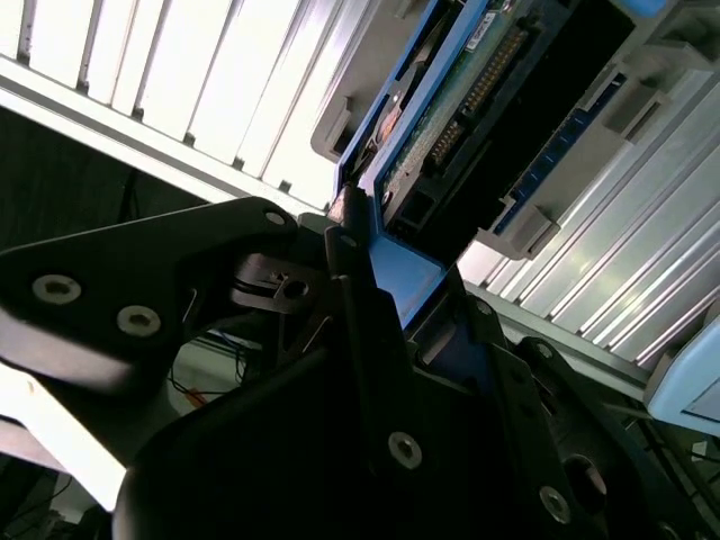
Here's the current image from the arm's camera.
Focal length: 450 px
- Is it the surface at <209, 246> or the surface at <718, 296> that's closer to the camera? Format: JSON
- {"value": "surface at <209, 246>"}
- Could you work out the distance between the surface at <537, 309> and the surface at <718, 296> in m? Format: JSON
- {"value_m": 0.171}
- From where this photo was taken, how far away is the surface at <512, 339> in m? Format: JSON
- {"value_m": 0.428}
- The surface at <230, 17> — depth in m? Format: JSON
- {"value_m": 0.295}
- Looking at this photo, what's the depth of the surface at <537, 309> in m? Format: JSON
- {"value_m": 0.422}
- How far would I have to move to get from the surface at <141, 55> to the surface at <209, 246> in a straight line in m? Format: JSON
- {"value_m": 0.287}
